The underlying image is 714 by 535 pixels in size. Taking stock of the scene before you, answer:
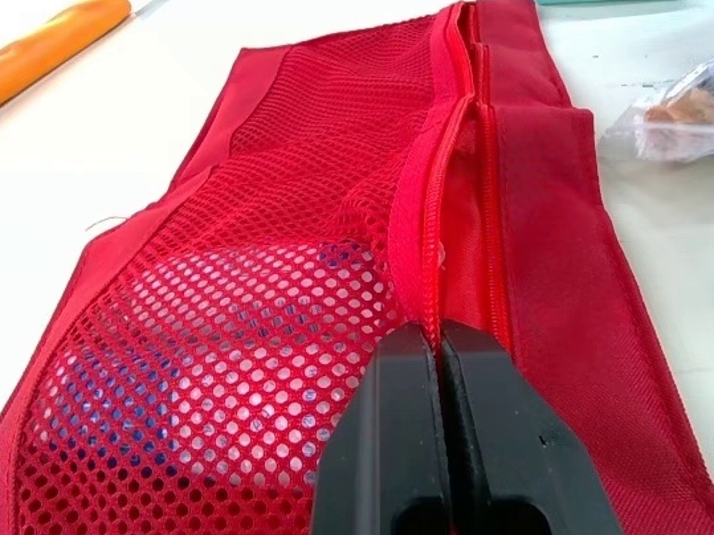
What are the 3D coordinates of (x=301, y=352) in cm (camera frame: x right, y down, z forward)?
(-1.2, 1.9, 11.5)

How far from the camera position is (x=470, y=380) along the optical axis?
69mm

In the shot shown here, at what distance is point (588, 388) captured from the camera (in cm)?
11.1

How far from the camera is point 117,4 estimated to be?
0.523 m

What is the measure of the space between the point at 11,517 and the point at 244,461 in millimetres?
53

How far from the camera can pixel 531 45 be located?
0.778 ft

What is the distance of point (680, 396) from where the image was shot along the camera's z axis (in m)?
0.108

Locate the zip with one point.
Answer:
(492, 208)

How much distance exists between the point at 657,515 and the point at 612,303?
0.051 metres

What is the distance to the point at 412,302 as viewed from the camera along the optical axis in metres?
0.103

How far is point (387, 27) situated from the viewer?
0.270 metres

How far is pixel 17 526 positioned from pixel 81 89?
0.365 metres

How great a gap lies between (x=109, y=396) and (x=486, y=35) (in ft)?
0.727

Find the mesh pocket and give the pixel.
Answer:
(221, 326)

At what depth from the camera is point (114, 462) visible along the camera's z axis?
0.368 feet

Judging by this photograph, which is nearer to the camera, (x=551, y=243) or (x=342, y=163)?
(x=551, y=243)

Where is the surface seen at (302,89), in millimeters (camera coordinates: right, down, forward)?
(-24, -80, 237)

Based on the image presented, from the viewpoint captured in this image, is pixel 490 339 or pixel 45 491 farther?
pixel 45 491

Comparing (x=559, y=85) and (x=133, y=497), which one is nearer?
(x=133, y=497)
